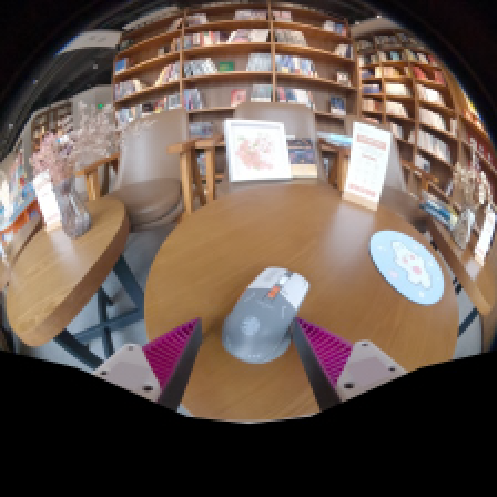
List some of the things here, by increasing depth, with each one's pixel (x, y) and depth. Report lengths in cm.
1. gray computer mouse: [256, 329], 16.6 cm
2. sign with wooden base: [371, 145], 35.3 cm
3. white picture frame: [256, 151], 78.7 cm
4. brown leather chair: [396, 196], 80.3 cm
5. brown leather chair: [296, 118], 84.9 cm
6. book: [302, 156], 85.9 cm
7. brown leather chair: [156, 180], 89.9 cm
8. book: [338, 105], 142.6 cm
9. book: [238, 96], 153.5 cm

